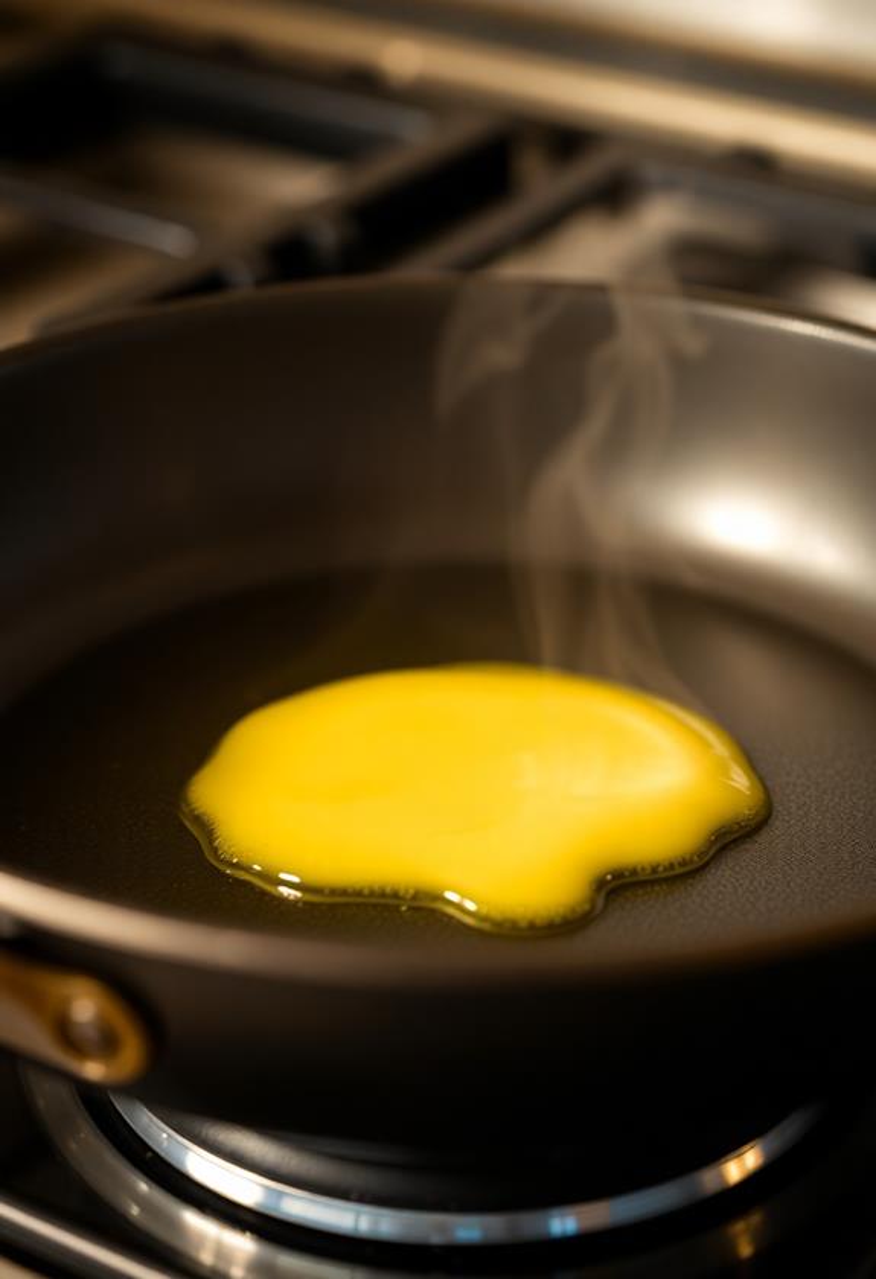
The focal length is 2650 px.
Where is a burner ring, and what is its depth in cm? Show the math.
Pixel: (358, 1212)
Opposite edges: (78, 1170), (791, 1145)
Size in pixels = sqrt((791 - 78)^2 + (1170 - 1145)^2) = 713 px
True size ≈ 12.4 cm
Distance from the camera = focal length * true size / size in pixels = 2650 * 12.4 / 713 = 46.1 cm
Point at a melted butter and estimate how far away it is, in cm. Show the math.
Pixel: (469, 794)
Opposite edges: (186, 794), (762, 789)
Size in pixels = sqrt((762 - 186)^2 + (794 - 789)^2) = 576 px
True size ≈ 11.5 cm
Distance from the camera = focal length * true size / size in pixels = 2650 * 11.5 / 576 = 52.9 cm
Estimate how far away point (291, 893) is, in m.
0.506
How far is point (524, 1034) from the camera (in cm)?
39.1
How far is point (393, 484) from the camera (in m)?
0.620
